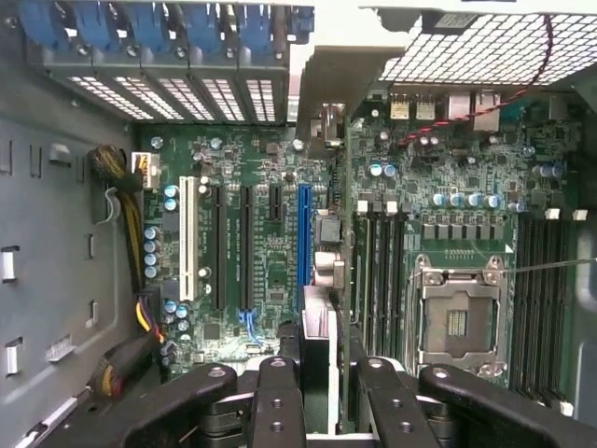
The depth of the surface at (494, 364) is 0.275 m.
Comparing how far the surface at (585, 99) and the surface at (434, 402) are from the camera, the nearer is the surface at (434, 402).
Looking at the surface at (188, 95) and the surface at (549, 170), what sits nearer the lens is the surface at (188, 95).
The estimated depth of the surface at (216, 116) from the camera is 0.237 m.
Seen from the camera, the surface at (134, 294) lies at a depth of 0.260 m.
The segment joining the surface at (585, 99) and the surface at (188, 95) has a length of 0.235 m.
